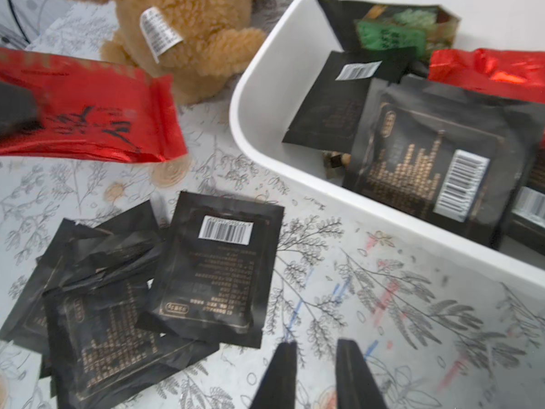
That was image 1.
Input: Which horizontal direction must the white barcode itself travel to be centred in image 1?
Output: left
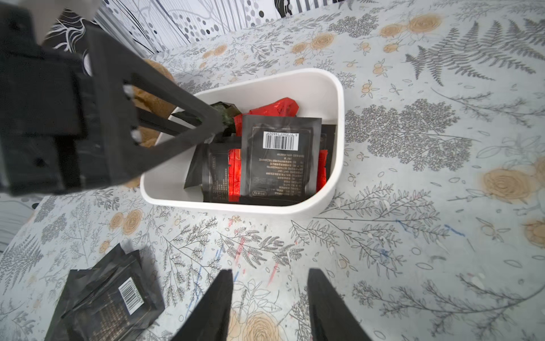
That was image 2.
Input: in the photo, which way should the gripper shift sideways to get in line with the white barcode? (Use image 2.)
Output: left
